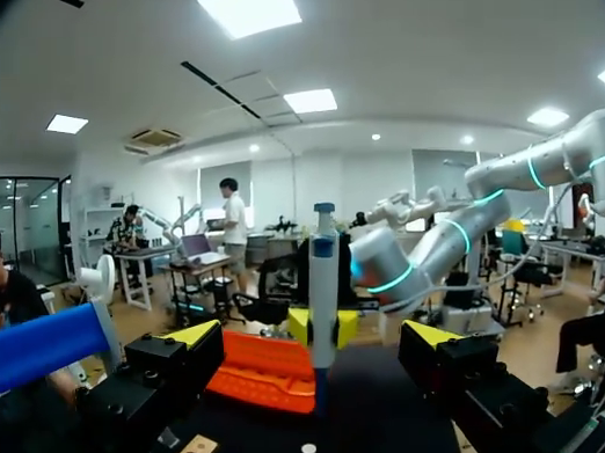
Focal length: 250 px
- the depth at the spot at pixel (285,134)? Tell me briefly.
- Roughly 4.0 m.
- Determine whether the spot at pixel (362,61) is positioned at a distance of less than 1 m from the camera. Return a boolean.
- false
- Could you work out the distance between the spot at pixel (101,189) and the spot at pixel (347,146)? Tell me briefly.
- Just about 4.9 m.
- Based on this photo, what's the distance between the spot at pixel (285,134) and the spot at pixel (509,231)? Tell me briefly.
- roughly 3.6 m
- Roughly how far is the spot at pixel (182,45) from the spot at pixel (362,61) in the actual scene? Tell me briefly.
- Looks like 1.7 m.
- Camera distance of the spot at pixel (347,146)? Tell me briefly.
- Depth: 4.8 m.
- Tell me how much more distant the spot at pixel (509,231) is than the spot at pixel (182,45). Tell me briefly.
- Looks like 0.3 m.
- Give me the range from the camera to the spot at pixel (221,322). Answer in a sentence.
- The depth is 2.4 m.
